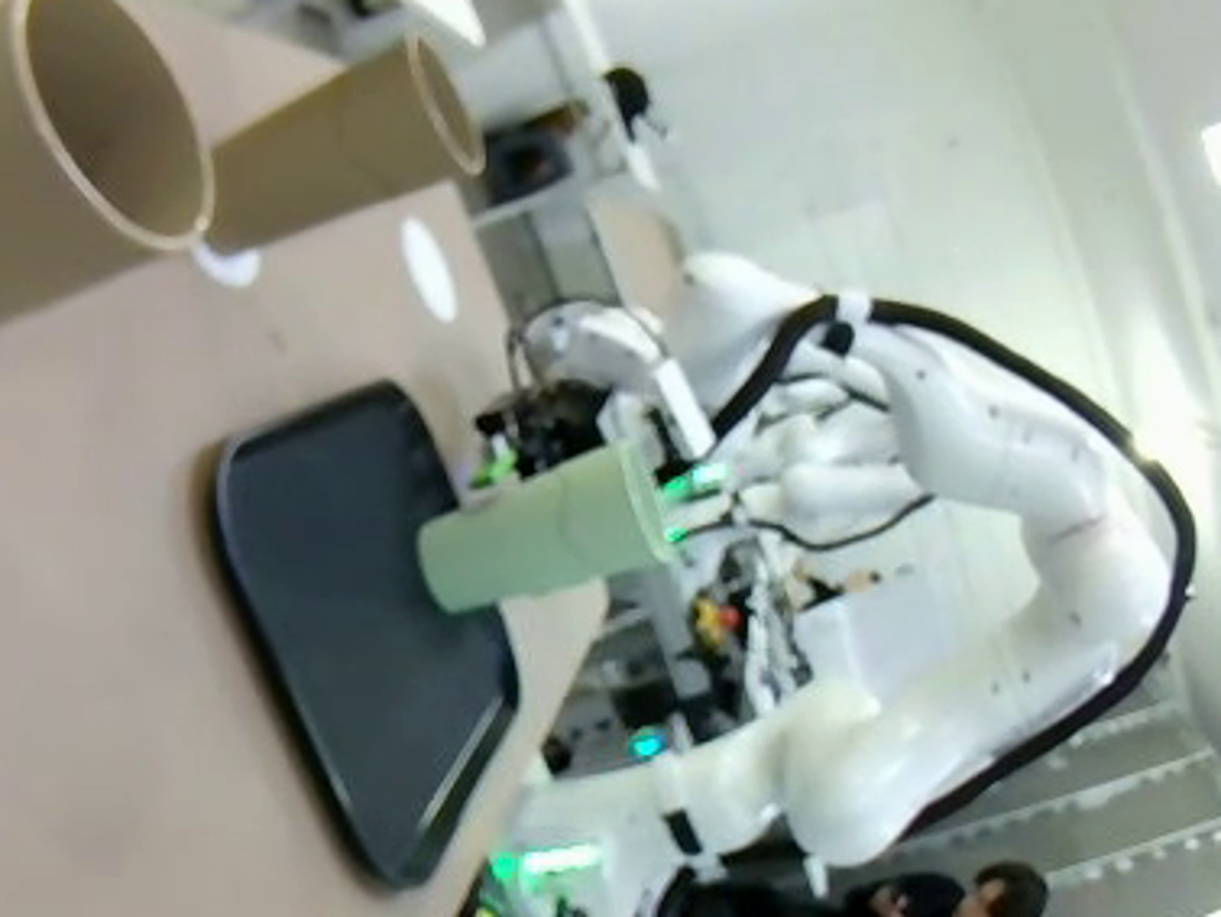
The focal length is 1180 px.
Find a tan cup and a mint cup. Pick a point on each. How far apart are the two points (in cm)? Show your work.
Tan cup: pixel (30, 166), depth: about 24.5 cm
Mint cup: pixel (578, 523), depth: about 76.5 cm
Gap across the image: about 15.1 cm
Depth gap = 76.5 - 24.5 = 52.0 cm
Total distance = sqrt(gap across the image^2 + depth gap^2) = sqrt(15.1^2 + 52.0^2) = 54.1 cm
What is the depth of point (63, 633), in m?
0.446
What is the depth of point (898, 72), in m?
4.634
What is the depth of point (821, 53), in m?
4.684
